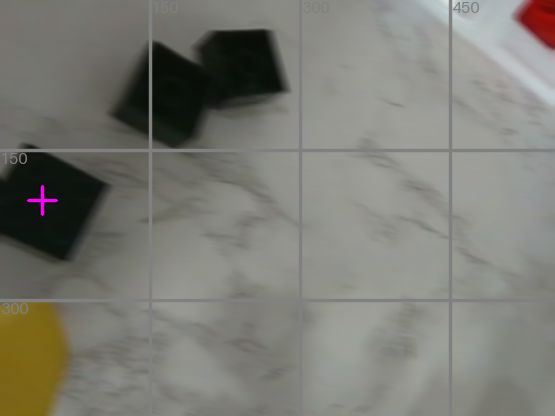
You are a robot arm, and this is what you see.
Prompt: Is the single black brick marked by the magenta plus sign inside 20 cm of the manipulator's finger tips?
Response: yes

